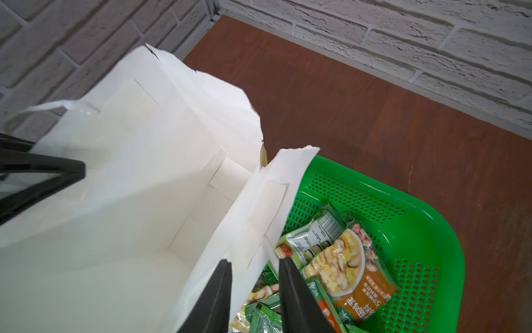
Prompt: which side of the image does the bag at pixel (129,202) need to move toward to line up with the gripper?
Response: right

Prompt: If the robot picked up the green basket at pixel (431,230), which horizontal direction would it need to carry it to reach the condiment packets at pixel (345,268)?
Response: left

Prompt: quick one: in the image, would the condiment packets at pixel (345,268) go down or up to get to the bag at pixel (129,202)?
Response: up

